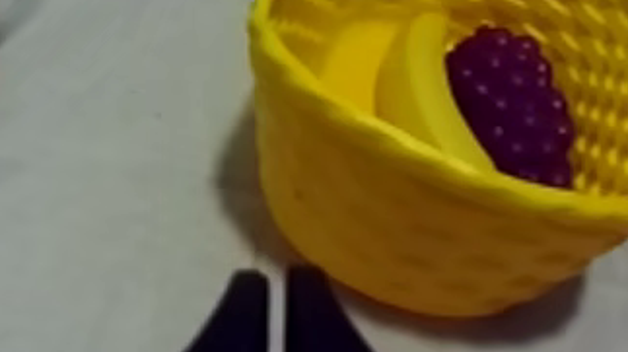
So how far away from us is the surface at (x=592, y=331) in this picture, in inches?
Looks like 13.1 inches.

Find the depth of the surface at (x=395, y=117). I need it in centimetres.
About 36.3 centimetres.

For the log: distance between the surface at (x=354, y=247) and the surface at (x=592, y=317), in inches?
Somewhere around 5.3 inches.

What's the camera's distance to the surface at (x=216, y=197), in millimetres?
I'd estimate 336 millimetres.

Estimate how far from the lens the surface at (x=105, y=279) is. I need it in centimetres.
That's 29.6 centimetres.

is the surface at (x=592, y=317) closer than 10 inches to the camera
nope

